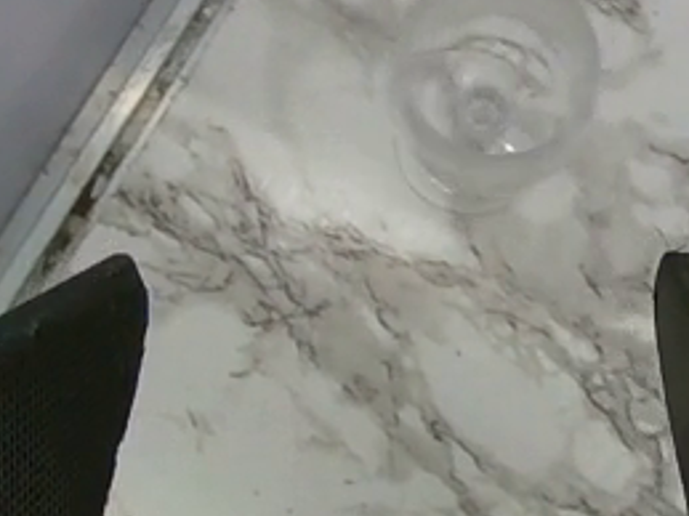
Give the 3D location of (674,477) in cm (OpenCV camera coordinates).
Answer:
(14.6, 9.7, 46.0)

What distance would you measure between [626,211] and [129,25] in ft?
0.80

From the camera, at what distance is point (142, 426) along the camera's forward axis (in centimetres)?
47.0

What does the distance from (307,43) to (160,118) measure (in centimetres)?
7.4

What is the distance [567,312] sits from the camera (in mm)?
464

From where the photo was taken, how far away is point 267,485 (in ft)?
1.53

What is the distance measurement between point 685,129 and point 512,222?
0.300 feet

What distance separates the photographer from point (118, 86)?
47.9cm

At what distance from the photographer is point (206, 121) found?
475 millimetres

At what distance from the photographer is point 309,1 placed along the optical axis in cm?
47.5

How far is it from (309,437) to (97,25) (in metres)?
0.20

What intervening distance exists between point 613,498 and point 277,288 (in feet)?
0.57

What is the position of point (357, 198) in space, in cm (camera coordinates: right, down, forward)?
(0.7, -2.7, 47.0)

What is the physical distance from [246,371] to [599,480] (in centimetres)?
16.2

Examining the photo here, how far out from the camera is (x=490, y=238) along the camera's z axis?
46.7 cm

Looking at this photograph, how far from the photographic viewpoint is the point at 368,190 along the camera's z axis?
0.47 meters

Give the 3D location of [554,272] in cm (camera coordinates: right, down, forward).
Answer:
(9.5, 0.6, 46.5)

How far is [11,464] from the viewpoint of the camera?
4.26 inches
